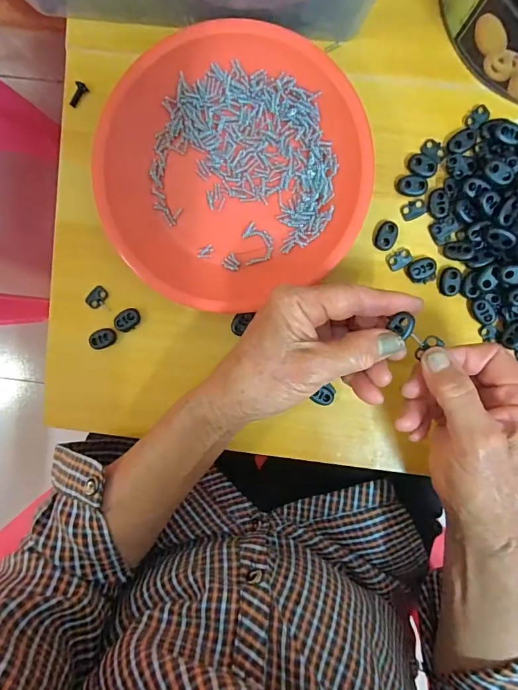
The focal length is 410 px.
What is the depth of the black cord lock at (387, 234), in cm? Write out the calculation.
Edge pixels: (385, 220), (385, 251)
Actual size: about 2.3 cm
Size in pixels = 251 - 220 = 31 px
Distance from the camera = focal length * actual size / size in pixels = 410 * 2.3 / 31 = 30.4 cm
